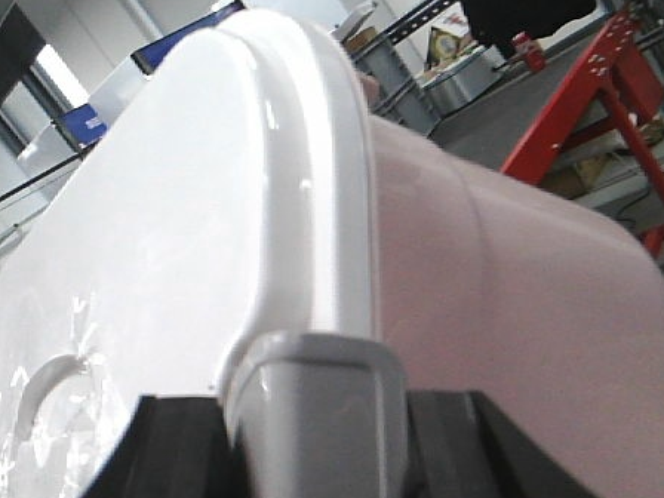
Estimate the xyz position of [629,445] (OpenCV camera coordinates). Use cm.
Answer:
(8.6, 5.7, 21.8)

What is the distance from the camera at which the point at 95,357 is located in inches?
7.62

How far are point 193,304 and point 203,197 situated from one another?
0.027 m

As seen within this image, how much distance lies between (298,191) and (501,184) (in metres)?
0.091

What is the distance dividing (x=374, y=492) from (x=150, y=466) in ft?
0.095

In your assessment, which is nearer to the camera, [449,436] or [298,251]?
[449,436]

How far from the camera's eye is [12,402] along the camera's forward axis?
23.2 cm

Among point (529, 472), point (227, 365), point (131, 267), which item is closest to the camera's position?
point (529, 472)

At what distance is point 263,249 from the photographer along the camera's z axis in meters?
0.136

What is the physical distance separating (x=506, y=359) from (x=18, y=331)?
0.166 m

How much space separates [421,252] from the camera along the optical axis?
0.531ft

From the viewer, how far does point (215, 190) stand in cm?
16.0

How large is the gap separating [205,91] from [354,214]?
2.42 inches

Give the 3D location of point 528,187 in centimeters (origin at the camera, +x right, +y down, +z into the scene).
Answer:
(6.2, -2.0, 23.5)

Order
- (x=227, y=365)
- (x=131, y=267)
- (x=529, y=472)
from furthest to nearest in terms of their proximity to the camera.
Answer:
(x=131, y=267) → (x=227, y=365) → (x=529, y=472)

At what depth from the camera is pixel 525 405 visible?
188 millimetres

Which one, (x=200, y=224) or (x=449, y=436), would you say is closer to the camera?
(x=449, y=436)

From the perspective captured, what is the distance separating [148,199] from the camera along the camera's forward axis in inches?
7.55

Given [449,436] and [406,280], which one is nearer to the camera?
[449,436]

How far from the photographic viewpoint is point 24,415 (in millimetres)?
219

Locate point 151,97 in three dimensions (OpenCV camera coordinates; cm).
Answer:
(-5.3, -4.4, 21.2)

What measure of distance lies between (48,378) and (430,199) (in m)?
0.124

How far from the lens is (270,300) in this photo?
13.0 centimetres
